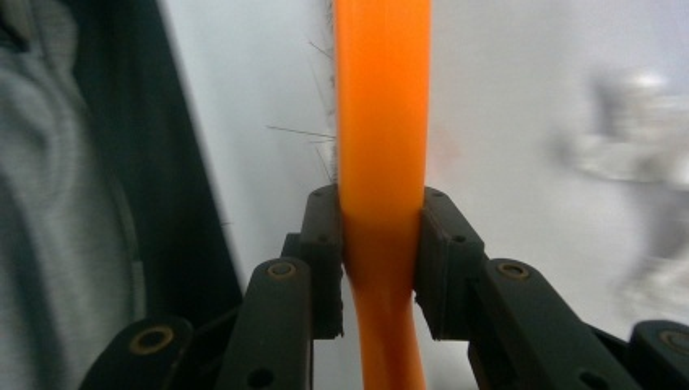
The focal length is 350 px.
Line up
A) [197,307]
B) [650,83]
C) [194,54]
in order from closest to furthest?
[650,83] < [194,54] < [197,307]

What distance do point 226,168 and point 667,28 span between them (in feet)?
0.629

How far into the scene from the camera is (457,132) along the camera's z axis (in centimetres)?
15.1

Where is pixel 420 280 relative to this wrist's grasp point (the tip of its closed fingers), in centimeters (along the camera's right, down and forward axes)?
(1.1, 1.6, -2.1)

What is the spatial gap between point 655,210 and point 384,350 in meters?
0.121

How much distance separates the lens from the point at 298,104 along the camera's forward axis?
16.5 cm

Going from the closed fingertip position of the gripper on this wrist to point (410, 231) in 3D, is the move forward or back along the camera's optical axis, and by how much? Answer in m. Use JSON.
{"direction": "back", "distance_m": 0.022}

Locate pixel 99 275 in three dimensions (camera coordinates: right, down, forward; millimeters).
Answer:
(-151, 50, 217)

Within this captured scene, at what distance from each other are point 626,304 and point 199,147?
20.3 centimetres

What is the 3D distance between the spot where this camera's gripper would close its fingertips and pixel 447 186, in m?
0.055

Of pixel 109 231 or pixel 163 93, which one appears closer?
pixel 163 93

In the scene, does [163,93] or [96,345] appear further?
[96,345]

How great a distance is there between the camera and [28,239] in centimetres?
21.7

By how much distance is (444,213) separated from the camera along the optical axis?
8.8cm

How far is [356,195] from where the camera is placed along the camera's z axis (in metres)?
0.088

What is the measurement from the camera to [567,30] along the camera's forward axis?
0.462 feet

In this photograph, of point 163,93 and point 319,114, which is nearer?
point 319,114

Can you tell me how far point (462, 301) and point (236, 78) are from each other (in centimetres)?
14.6

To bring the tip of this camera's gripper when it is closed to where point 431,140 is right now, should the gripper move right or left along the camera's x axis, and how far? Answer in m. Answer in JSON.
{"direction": "right", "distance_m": 0.029}

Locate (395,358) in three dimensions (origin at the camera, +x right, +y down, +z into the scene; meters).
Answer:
(0.014, 0.044, 0.095)

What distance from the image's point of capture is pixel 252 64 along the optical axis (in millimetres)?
169

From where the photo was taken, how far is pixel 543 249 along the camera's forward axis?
0.477 ft

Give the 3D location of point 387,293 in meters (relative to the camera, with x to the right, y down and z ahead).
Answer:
(0.011, 0.026, 0.092)

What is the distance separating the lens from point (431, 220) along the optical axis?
0.279ft

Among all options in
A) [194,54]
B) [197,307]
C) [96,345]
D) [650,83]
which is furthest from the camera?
[96,345]
